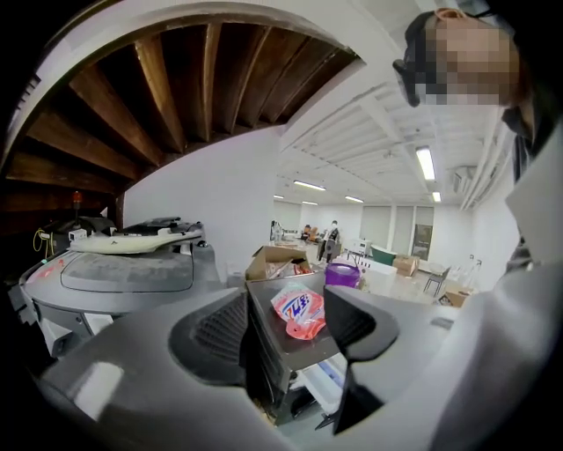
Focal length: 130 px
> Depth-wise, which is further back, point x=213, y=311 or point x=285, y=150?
point x=285, y=150
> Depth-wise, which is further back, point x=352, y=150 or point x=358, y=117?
point x=352, y=150
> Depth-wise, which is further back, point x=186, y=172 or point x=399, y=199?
point x=399, y=199
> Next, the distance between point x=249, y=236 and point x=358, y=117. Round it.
approx. 2.0 metres
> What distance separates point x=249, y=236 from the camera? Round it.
approx. 1.5 metres
